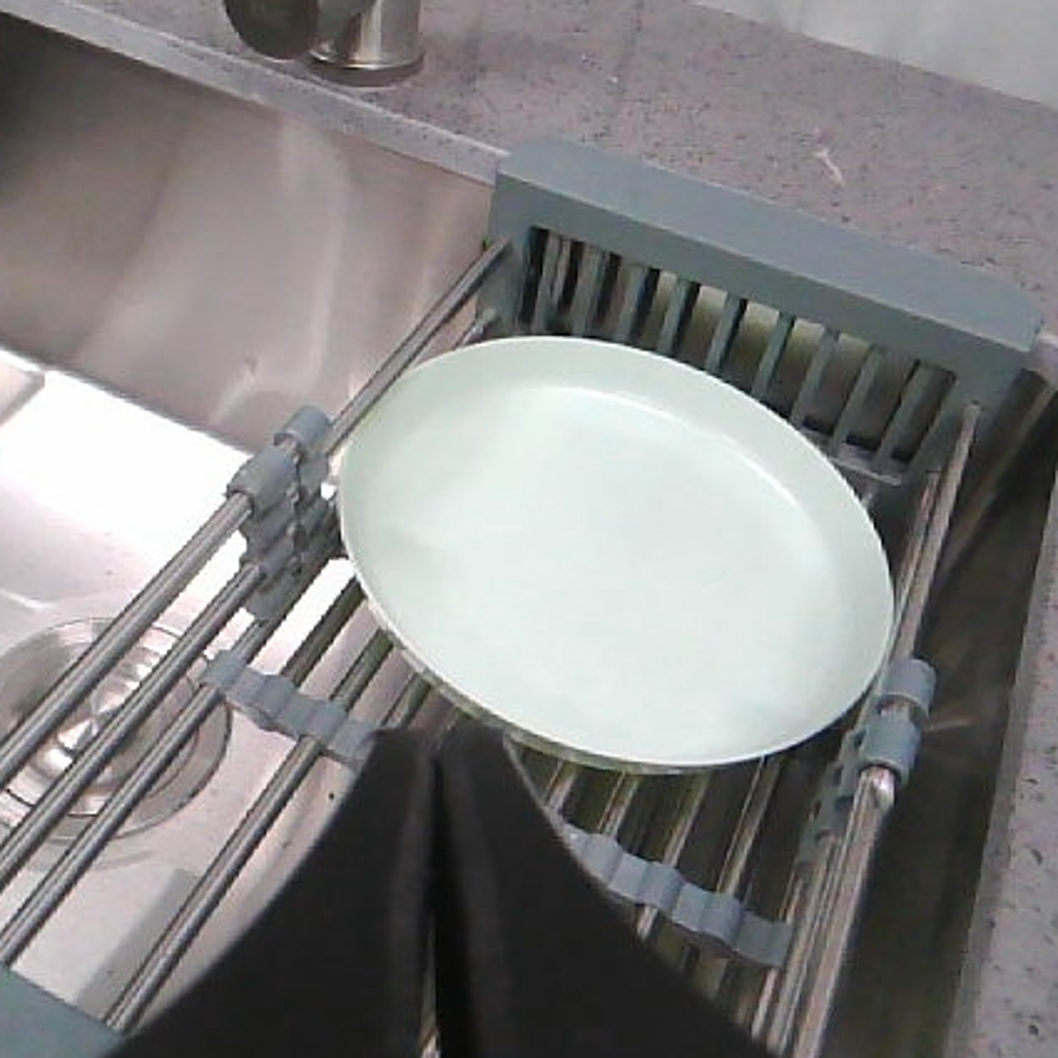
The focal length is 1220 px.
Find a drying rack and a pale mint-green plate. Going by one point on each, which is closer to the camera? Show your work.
Drying rack: at (148, 703), depth ≈ 30.8 cm
Pale mint-green plate: at (616, 548), depth ≈ 38.6 cm
Compare the depths: 30.8 < 38.6
Closer to the camera: drying rack
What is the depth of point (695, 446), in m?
0.409
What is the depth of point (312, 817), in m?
0.418
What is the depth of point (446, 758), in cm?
10.8
